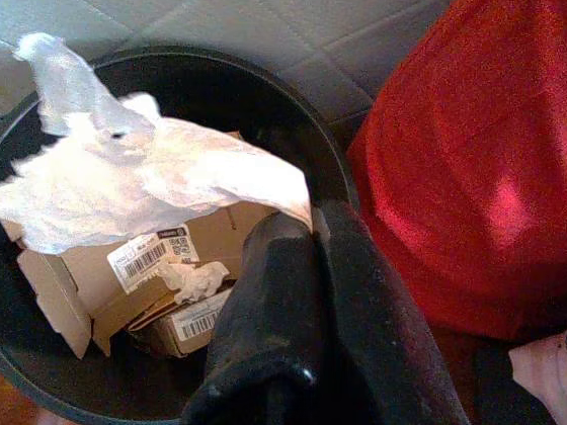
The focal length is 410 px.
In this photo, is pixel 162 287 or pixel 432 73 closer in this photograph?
pixel 432 73

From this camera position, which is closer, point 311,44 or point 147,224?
point 147,224

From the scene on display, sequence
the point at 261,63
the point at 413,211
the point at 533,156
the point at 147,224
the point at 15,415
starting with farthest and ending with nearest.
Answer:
the point at 15,415
the point at 261,63
the point at 413,211
the point at 533,156
the point at 147,224

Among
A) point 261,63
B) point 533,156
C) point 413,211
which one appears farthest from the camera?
point 261,63

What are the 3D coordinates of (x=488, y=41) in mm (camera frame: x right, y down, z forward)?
(88, -74, 175)

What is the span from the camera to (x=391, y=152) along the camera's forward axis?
0.275 meters

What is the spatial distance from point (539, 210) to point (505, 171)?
39 mm

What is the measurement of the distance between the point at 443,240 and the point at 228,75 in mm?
224

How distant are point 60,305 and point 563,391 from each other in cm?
45.1

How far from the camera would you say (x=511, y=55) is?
167 mm

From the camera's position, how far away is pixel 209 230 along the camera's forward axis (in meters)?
0.434

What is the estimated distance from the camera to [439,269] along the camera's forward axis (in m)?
0.344

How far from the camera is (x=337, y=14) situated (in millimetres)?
311

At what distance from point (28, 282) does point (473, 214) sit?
1.167 feet

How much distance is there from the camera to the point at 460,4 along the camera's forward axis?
0.623ft

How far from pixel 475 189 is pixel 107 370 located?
0.338 metres

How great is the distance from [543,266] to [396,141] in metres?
0.155

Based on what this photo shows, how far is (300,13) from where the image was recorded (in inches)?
12.18

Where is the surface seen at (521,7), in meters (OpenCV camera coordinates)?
(0.092, -0.079, 0.156)

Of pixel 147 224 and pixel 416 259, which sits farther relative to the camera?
pixel 416 259

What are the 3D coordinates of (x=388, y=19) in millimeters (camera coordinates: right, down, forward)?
(82, -150, 317)

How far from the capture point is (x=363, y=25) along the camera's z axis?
0.323m

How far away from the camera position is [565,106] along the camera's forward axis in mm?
161
